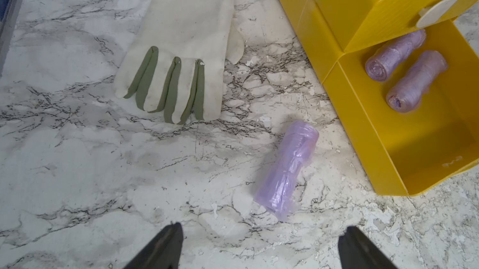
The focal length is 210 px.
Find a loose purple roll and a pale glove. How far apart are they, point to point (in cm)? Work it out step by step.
Loose purple roll: at (287, 169), depth ~ 24.4 cm
Pale glove: at (181, 34), depth ~ 32.3 cm
Difference in the image plane ~ 22.7 cm
Depth difference = 32.3 - 24.4 = 7.9 cm
Straight-line distance = sqrt(difference in the image plane**2 + depth difference**2) = sqrt(22.7**2 + 7.9**2) = 24.0 cm
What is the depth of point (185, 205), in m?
0.255
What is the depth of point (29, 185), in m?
0.251
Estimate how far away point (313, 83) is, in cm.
32.0
